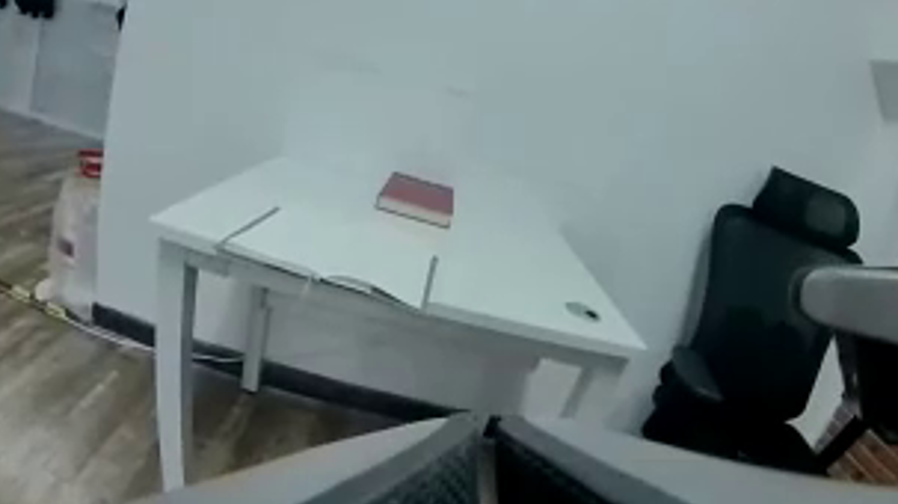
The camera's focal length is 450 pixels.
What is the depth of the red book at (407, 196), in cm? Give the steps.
Real size ≈ 16.7 cm
Edge pixels: (381, 189), (453, 208)
Size in the image = √((453 − 381)² + (208 − 189)²) = 74 px
Distance = focal length × real size / size in the image = 450 × 16.7 / 74 = 101.6 cm
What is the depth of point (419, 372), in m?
1.354
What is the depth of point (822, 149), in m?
1.250
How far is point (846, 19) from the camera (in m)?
1.146
